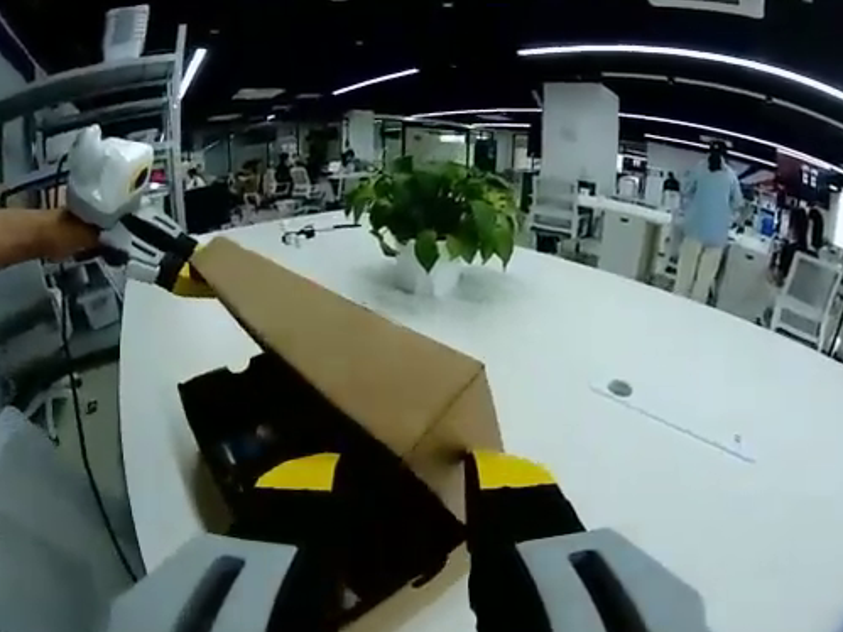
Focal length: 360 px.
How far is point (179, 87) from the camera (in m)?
1.564
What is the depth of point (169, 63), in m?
1.434
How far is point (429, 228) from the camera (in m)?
0.659
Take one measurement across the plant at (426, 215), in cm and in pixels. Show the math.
Actual size: about 35.4 cm
Edge pixels: (344, 205), (515, 226)
Apparent size = sqrt((515 - 344)^2 + (226 - 205)^2) = 172 px
